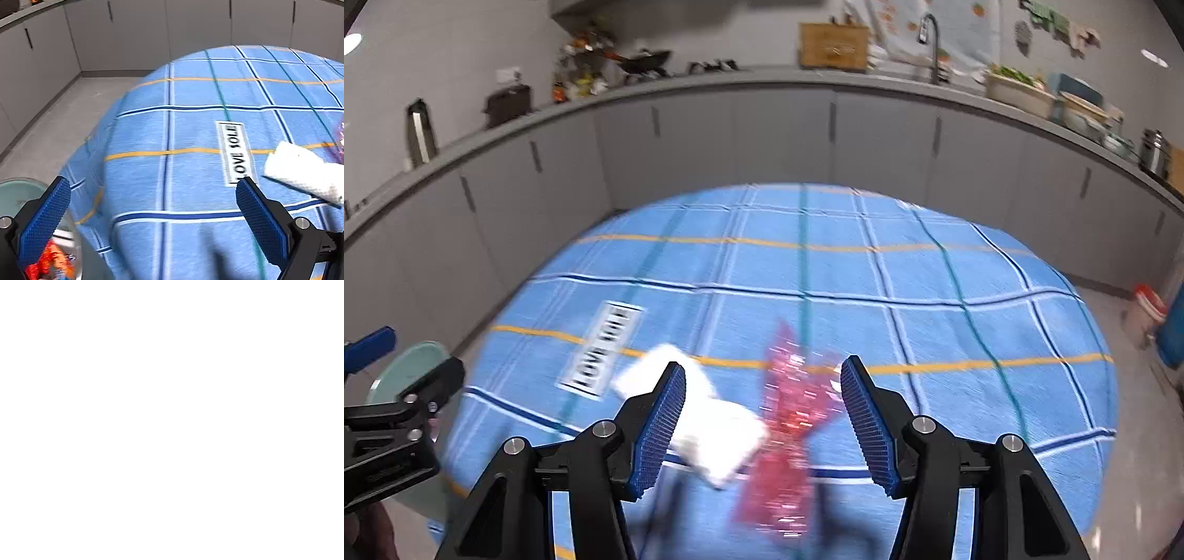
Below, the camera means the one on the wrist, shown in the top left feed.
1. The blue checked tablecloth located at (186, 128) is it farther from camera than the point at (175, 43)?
No.
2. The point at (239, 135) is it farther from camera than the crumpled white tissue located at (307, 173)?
Yes.
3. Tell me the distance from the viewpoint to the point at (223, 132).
25.6 cm.
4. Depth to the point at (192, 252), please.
15.1 cm.
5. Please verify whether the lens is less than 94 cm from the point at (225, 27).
No.
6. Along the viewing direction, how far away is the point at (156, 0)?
115.8 cm.
